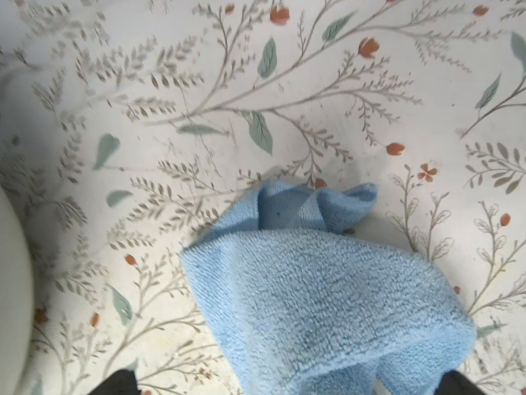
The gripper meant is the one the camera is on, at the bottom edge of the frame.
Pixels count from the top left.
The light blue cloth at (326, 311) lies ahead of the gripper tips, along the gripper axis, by 52 millimeters.
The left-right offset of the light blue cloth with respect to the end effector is 17 millimeters right.
